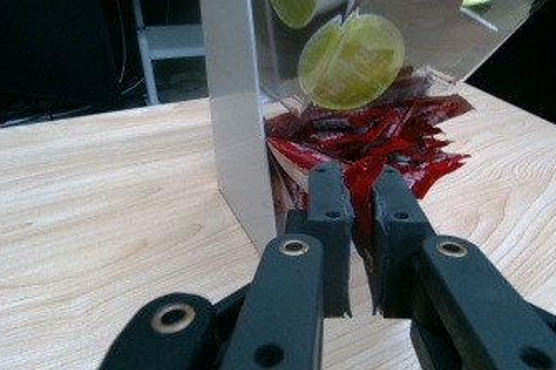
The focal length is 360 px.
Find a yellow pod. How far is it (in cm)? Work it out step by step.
Pixel: (351, 60)
Endpoints: (311, 100), (390, 22)
Size in the image = √((390 − 311)² + (100 − 22)²) = 111 px
Real size ≈ 5.3 cm
Distance from the camera = focal length × real size ÷ size in the image = 360 × 5.3 ÷ 111 = 17.2 cm
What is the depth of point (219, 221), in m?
0.304
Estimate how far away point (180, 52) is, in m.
1.637
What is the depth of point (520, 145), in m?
0.460
